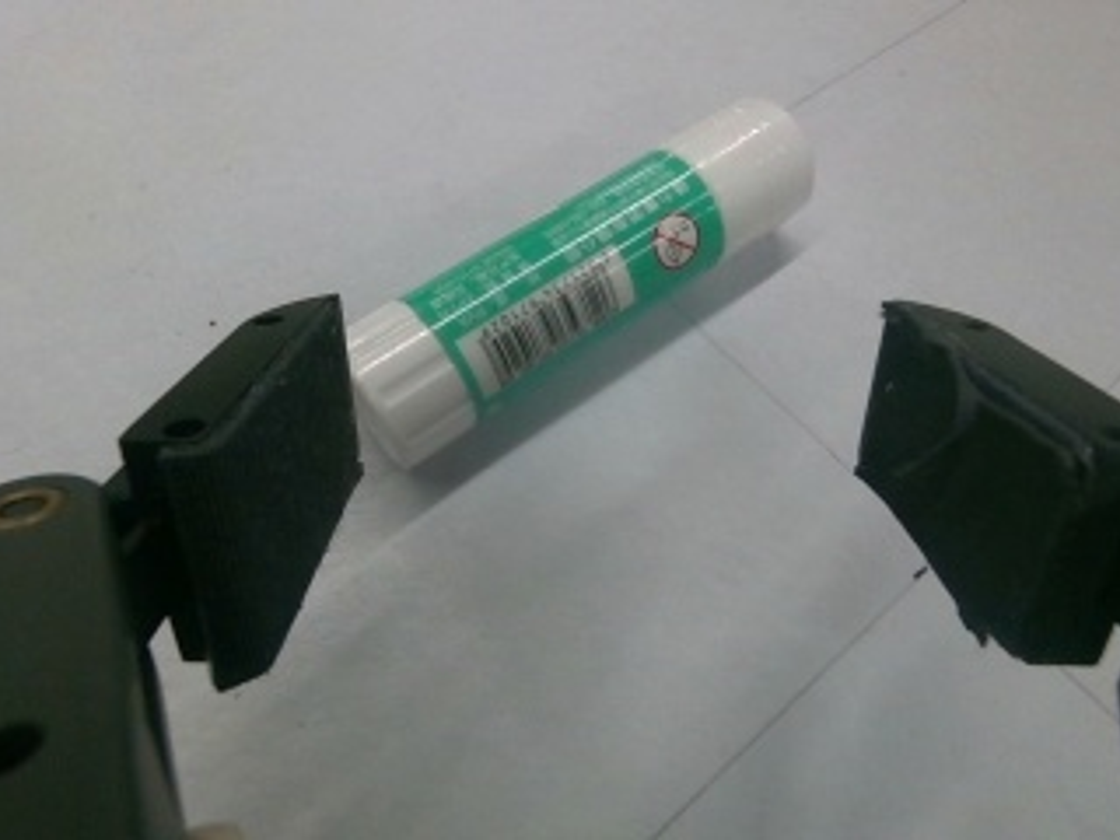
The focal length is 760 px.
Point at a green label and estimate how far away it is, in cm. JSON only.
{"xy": [600, 257], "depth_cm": 12.9}
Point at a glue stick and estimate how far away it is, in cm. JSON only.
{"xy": [460, 341], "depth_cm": 12.1}
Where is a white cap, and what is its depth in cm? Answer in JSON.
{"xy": [747, 152], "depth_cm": 14.2}
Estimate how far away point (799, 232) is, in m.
0.164
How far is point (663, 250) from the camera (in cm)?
13.4
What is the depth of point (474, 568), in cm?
12.9
